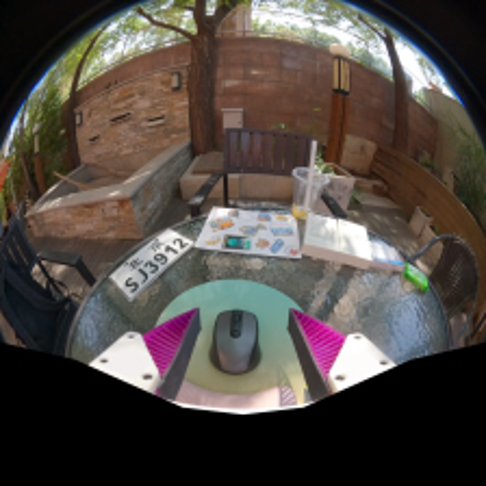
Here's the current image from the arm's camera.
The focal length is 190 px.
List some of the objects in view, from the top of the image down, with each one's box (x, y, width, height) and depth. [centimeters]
- brown wooden chair: [189, 128, 123, 89]; 96.7 cm
- clear plastic cup: [293, 167, 37, 52]; 42.5 cm
- sticker sheet: [195, 206, 107, 52]; 40.4 cm
- white book: [302, 213, 71, 56]; 34.9 cm
- white license plate: [111, 230, 82, 72]; 34.1 cm
- round green mouse pad: [156, 280, 150, 124]; 26.9 cm
- gray computer mouse: [210, 310, 50, 65]; 20.0 cm

